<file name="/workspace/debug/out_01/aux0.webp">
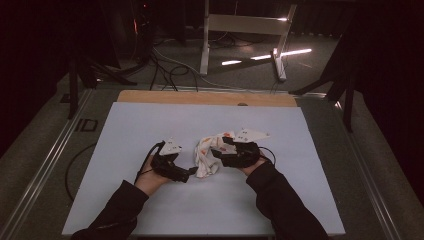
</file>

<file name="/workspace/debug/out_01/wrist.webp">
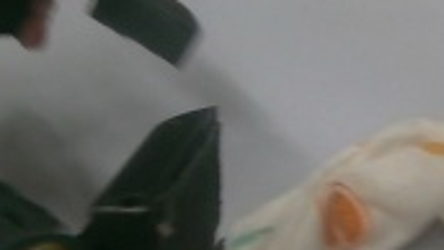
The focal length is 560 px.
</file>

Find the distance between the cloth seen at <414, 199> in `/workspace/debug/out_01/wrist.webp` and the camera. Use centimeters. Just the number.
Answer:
18.9
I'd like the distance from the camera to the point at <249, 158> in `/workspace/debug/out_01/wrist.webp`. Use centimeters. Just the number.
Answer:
26.3
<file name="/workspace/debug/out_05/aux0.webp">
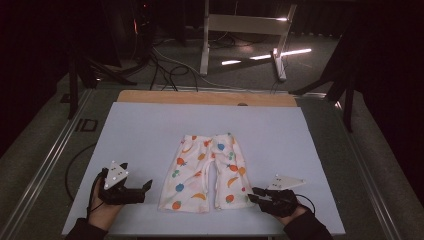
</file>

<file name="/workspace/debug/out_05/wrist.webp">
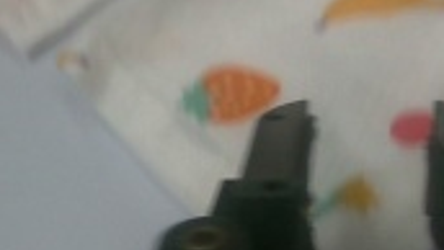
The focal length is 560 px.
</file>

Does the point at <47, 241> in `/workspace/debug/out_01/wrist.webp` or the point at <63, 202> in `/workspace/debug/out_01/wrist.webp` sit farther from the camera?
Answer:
point at <63, 202> in `/workspace/debug/out_01/wrist.webp`
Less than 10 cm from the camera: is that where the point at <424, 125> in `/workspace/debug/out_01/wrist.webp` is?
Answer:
Nope.
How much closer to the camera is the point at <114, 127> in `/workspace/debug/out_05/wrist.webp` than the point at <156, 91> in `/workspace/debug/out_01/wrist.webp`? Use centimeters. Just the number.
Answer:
13.0
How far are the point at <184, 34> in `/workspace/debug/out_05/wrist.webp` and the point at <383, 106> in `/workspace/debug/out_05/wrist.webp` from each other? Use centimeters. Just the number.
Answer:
7.2
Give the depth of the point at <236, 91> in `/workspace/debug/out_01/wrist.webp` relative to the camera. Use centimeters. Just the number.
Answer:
29.9
